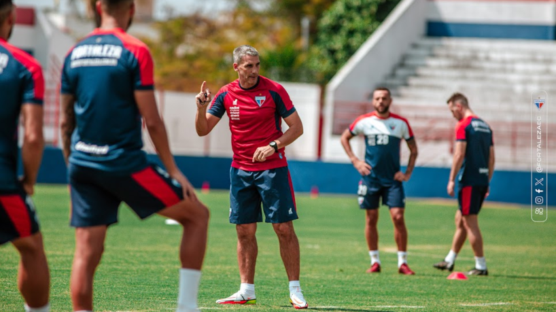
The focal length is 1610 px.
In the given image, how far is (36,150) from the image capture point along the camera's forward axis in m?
9.40

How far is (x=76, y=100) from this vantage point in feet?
32.7

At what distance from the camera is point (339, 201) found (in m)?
42.0

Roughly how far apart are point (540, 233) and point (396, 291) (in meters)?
15.0

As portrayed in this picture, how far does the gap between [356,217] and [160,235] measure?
10102mm

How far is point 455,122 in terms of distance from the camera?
169 ft

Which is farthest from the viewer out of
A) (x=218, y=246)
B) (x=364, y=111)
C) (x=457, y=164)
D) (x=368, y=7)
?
(x=368, y=7)

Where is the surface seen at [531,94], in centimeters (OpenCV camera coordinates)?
(888, -214, 5612)

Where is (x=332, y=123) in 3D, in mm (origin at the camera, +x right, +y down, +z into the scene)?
(1858, -1122, 55187)

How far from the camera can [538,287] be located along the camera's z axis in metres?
17.8

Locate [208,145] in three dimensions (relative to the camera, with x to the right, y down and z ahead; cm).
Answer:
(-253, -37, 5828)

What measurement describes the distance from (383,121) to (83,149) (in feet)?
36.6

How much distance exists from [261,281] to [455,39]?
50782 mm

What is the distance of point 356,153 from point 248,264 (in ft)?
122

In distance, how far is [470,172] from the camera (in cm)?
2011

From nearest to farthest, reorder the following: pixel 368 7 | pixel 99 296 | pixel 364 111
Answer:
pixel 99 296 → pixel 364 111 → pixel 368 7

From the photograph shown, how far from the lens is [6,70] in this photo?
939 centimetres

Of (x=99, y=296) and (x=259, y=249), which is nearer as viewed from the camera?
(x=99, y=296)

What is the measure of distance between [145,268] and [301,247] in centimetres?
608

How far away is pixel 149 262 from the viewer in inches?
758

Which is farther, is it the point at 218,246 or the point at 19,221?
the point at 218,246

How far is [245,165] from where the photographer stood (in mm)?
14492
